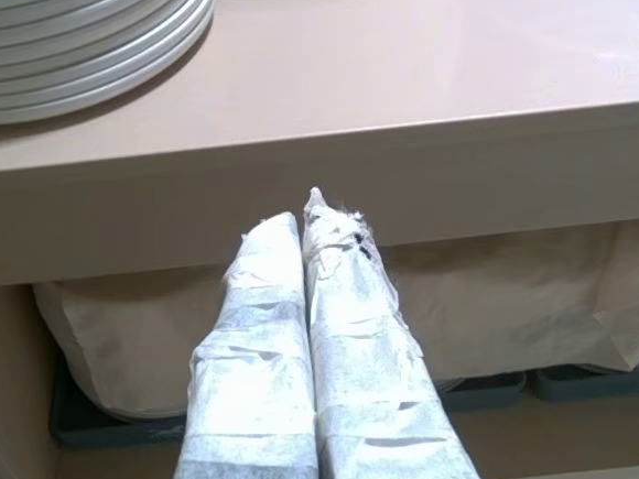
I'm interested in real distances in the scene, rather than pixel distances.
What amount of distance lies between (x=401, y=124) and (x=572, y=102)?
0.095 m

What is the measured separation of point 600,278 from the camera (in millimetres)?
691

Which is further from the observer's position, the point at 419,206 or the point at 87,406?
the point at 87,406

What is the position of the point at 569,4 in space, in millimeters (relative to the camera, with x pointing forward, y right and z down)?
(479, 160, -151)

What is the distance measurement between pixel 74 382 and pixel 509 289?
0.506 metres

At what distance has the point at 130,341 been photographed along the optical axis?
66.5 centimetres

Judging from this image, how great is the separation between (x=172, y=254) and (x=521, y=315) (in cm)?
39.7

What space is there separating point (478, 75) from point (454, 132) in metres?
0.049

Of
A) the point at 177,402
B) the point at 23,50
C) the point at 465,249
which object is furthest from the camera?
the point at 177,402

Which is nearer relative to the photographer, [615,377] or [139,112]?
[139,112]

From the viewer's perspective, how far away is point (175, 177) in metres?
0.388

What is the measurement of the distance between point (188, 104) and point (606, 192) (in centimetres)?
26.6

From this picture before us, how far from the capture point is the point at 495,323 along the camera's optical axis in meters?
0.708

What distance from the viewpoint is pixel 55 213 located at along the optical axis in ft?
1.309

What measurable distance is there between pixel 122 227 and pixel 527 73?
0.836 ft

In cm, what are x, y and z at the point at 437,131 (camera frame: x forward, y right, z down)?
(39.5, 6.3, -5.8)

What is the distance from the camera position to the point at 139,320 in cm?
65.0

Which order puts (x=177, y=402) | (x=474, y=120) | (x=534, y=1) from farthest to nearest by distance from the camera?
(x=177, y=402), (x=534, y=1), (x=474, y=120)

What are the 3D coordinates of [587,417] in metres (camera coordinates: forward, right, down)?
(0.828, 0.304, 0.206)

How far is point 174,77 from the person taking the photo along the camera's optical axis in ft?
1.397

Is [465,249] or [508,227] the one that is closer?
[508,227]

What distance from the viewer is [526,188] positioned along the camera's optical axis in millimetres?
445

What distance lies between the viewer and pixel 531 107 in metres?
0.400
